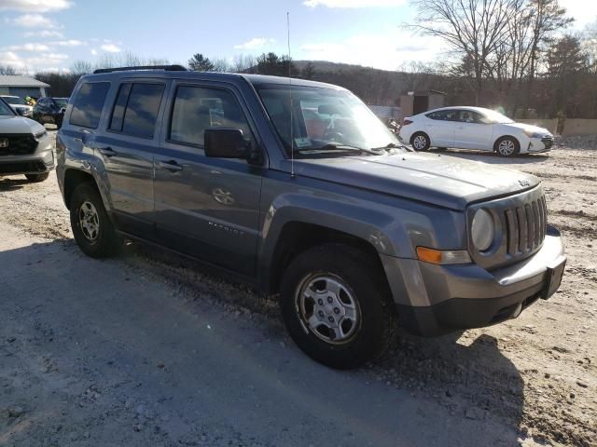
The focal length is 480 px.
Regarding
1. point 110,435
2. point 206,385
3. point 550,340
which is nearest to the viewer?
point 110,435

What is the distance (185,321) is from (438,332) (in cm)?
208

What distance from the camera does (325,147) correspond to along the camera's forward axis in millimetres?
3662

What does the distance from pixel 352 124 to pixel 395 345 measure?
187 cm

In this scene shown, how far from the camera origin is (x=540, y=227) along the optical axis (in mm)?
3322

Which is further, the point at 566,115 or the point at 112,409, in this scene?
the point at 566,115

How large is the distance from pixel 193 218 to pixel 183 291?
34.9 inches

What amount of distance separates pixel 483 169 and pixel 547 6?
138 feet

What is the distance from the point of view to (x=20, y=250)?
5.67m

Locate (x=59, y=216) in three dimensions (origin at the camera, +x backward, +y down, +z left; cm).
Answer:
(-727, -11, 365)

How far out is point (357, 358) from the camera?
313cm

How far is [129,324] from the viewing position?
385 centimetres

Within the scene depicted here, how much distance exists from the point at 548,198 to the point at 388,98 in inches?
2022

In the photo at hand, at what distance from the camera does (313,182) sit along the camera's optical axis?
3.20 m

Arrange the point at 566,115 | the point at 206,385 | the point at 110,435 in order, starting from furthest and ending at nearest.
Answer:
the point at 566,115, the point at 206,385, the point at 110,435

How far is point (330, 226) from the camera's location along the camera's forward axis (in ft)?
10.0

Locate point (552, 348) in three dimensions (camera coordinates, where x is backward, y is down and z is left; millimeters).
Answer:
(-3570, 941, -1906)

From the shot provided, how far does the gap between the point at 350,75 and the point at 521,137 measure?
41933 millimetres

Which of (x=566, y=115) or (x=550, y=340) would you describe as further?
(x=566, y=115)

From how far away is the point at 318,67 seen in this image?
39719 millimetres

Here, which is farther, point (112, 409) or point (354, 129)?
point (354, 129)

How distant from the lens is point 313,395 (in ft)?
9.87

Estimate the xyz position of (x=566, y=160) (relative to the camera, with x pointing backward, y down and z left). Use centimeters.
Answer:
(-1399, -185, -788)
